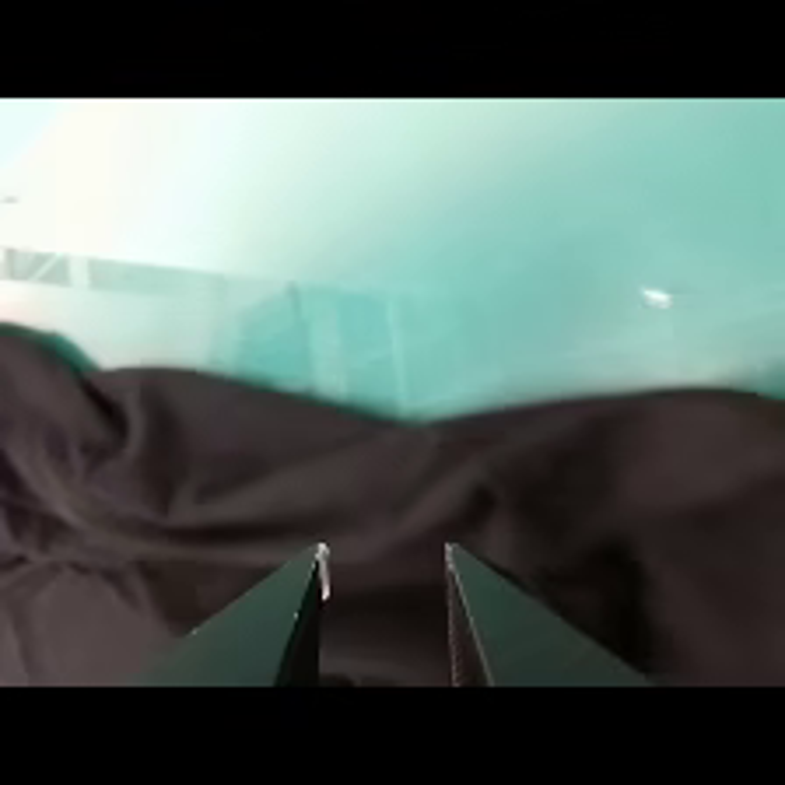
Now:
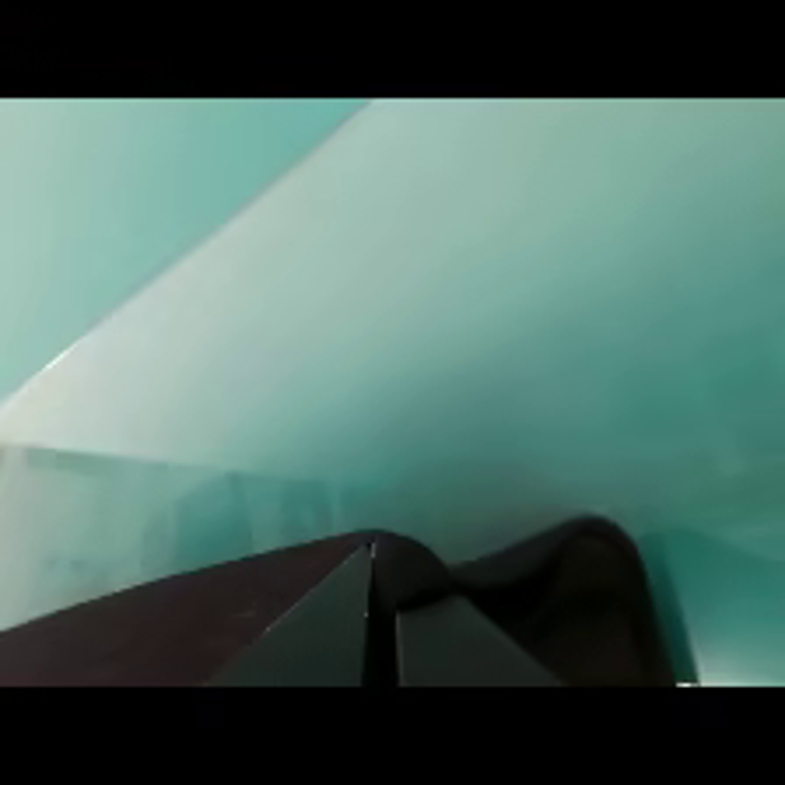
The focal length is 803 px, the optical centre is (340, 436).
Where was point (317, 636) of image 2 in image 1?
on the gripper
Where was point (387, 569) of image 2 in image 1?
on the gripper
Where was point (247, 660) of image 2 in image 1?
on the gripper
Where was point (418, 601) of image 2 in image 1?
on the gripper
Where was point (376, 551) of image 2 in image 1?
on the gripper
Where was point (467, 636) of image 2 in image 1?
on the gripper
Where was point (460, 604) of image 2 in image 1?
on the gripper
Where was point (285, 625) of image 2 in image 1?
on the gripper
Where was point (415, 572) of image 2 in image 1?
on the gripper
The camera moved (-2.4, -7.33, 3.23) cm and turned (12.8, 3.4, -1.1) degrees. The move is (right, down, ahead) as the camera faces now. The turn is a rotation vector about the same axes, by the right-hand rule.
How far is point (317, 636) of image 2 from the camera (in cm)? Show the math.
In image 1: it moves with the camera, so can't triangulate
Estimated depth ≈ 12.0 cm
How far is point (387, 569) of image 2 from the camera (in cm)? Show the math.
In image 1: it moves with the camera, so can't triangulate
Estimated depth ≈ 15.2 cm
